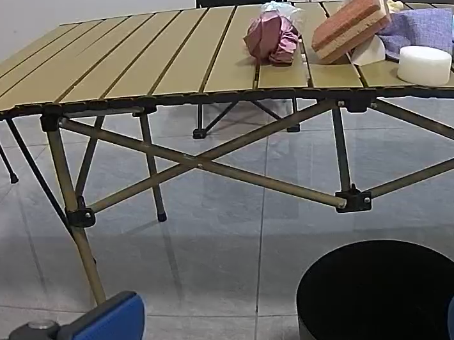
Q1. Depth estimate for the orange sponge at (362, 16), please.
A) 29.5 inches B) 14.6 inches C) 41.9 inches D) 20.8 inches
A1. D

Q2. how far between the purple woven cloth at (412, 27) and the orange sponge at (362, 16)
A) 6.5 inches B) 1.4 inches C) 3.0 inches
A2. C

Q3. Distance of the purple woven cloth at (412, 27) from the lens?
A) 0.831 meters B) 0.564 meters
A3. B

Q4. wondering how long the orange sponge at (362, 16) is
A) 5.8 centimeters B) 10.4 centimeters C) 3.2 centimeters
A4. B

